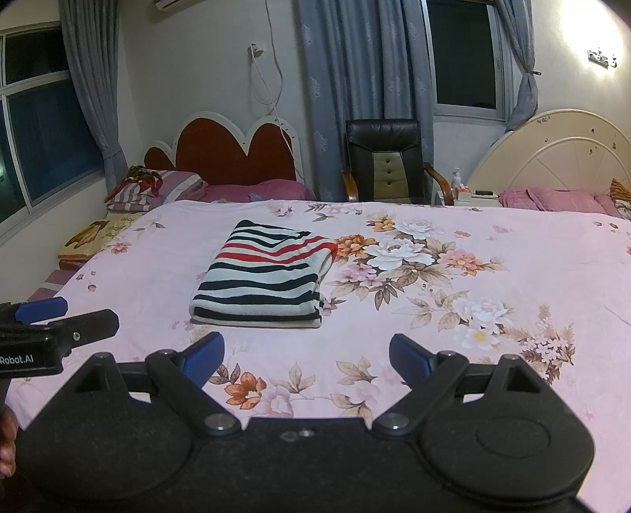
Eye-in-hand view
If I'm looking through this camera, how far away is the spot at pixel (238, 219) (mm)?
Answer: The spot at pixel (238, 219) sits about 809 mm away.
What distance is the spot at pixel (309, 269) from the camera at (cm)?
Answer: Looks like 47.4 cm.
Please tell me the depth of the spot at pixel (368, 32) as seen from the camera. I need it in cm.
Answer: Looks like 127.4 cm.
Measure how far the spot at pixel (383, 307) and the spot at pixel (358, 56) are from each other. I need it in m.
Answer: Just about 1.583 m.
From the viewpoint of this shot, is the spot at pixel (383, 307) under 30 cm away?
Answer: No.
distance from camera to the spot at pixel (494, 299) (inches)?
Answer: The depth is 16.9 in.
